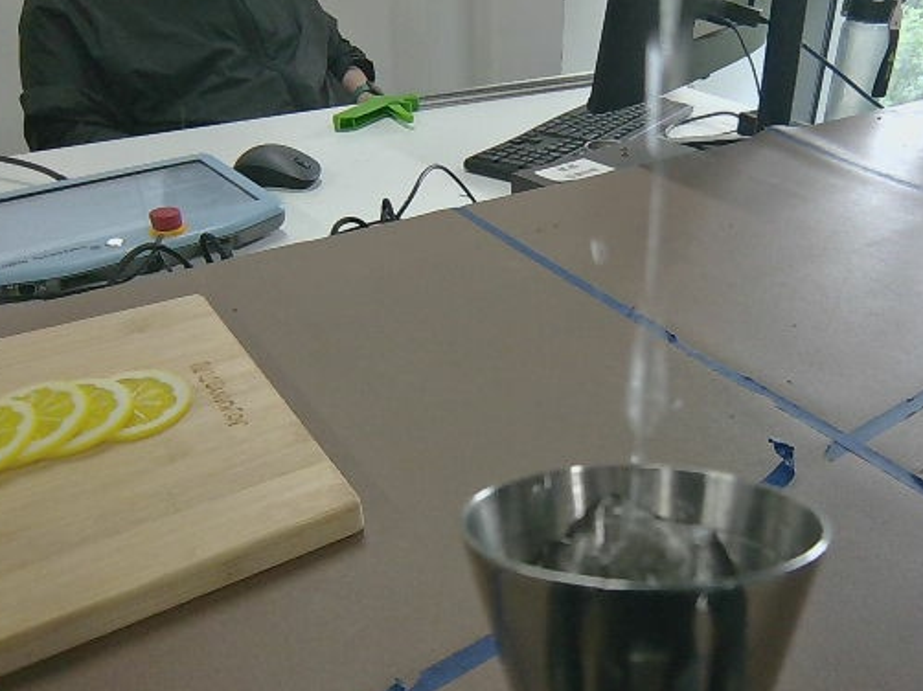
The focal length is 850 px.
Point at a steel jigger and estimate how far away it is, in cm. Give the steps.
Location: (644, 618)
Opposite edges: (491, 627), (795, 627)
Span in pixels = 795 - 491 = 304 px
Physical span ~ 4.9 cm
Depth = focal length * physical span / span in pixels = 850 * 4.9 / 304 = 13.7 cm
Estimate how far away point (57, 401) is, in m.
0.408
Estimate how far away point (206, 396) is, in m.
0.437
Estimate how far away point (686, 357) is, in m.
0.527
